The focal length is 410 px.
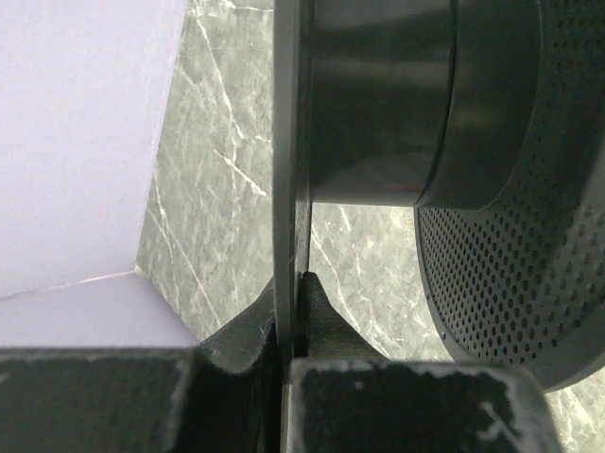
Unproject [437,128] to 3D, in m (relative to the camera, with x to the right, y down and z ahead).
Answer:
(0.046, -0.033, 0.136)

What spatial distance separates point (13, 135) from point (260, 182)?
0.292 m

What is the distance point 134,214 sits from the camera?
66.8 centimetres

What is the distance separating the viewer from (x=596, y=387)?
285 mm

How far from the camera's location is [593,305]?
0.345 ft

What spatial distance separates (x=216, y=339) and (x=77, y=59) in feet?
1.673

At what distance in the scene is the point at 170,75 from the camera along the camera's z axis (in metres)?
0.559

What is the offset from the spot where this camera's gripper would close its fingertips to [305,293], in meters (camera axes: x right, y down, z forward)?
(0.002, 0.000, -0.035)

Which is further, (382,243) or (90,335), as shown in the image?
(90,335)

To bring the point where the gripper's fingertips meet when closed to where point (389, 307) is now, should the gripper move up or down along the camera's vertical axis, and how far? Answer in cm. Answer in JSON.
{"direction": "down", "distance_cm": 5.9}

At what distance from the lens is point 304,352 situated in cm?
7.9

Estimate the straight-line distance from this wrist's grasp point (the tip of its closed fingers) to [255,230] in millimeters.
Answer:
353

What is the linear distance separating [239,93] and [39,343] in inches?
17.11

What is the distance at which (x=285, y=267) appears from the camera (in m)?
0.077

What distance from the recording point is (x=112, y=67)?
50.9cm

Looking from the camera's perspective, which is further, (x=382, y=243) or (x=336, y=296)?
(x=336, y=296)

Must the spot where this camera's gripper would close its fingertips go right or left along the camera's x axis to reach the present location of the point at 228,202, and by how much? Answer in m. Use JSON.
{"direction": "left", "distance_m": 0.093}

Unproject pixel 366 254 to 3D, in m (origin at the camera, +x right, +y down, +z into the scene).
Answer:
(0.063, 0.027, 0.398)

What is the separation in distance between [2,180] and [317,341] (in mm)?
565

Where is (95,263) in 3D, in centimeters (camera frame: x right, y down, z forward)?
(-33.9, 6.1, 67.5)

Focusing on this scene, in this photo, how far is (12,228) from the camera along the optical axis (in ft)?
1.800

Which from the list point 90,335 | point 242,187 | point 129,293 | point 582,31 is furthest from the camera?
point 129,293

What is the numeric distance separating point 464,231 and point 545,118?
0.184ft

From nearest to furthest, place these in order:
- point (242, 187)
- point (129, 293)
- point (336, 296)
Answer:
point (336, 296) → point (242, 187) → point (129, 293)

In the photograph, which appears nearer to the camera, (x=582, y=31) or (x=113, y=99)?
(x=582, y=31)

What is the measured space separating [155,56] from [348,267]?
0.374 m

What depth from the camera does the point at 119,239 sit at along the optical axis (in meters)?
0.678
